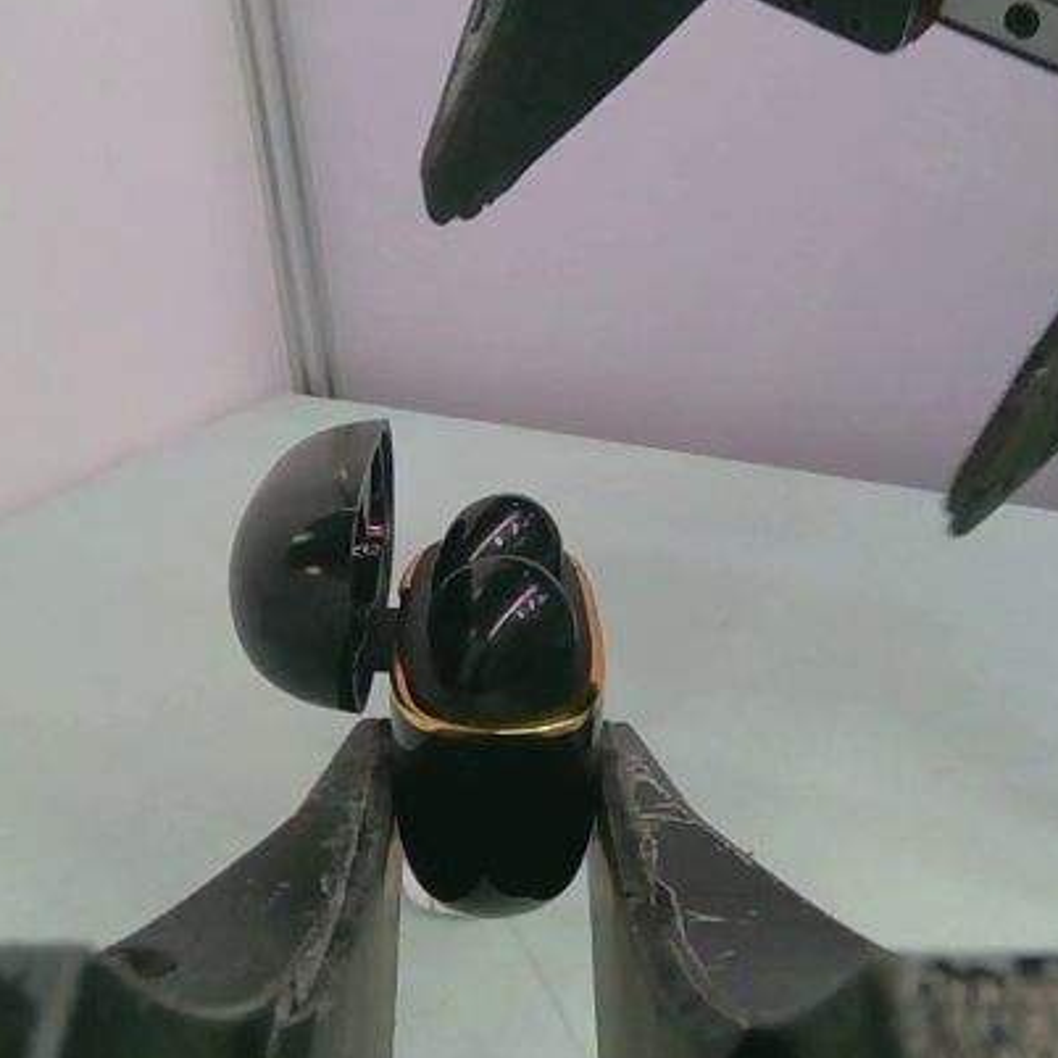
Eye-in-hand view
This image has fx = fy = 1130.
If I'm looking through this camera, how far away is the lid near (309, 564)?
110 millimetres.
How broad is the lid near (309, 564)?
16 millimetres.
